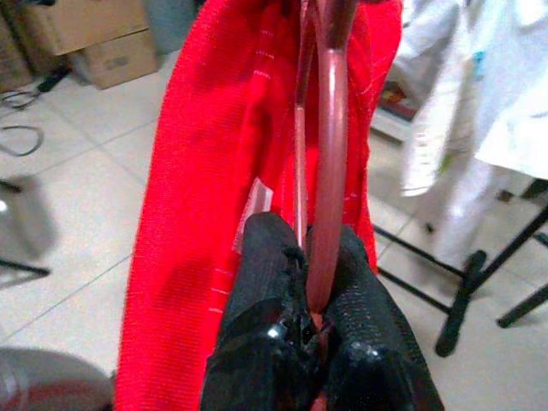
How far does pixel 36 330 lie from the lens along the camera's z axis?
0.86 metres

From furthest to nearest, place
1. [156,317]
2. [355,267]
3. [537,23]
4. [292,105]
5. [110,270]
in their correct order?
[110,270]
[537,23]
[292,105]
[156,317]
[355,267]

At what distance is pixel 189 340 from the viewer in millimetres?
105

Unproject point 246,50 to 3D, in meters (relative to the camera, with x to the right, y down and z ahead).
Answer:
(-0.010, -0.055, 0.126)

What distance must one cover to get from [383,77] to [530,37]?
0.50 metres

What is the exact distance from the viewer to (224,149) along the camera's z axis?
0.414 ft

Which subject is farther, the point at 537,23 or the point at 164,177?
the point at 537,23

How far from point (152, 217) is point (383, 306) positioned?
0.265ft

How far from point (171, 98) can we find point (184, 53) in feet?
0.05

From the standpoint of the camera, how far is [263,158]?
0.433 ft

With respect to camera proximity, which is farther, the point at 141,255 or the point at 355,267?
the point at 141,255

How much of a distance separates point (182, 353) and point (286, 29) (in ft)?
0.39

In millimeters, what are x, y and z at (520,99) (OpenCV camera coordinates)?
(355, -146, 493)

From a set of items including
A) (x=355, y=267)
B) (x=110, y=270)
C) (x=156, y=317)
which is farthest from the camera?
(x=110, y=270)

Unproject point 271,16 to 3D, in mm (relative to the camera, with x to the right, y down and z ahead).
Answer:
(-1, -67, 126)

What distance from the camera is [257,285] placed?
6.3cm

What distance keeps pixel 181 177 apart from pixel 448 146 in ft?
2.00

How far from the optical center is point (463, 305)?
0.92m

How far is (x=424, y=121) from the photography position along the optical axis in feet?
1.92

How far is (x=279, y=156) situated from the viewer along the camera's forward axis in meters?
0.14

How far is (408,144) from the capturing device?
621 millimetres

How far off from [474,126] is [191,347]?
1.964ft

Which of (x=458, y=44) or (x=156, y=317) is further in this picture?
(x=458, y=44)
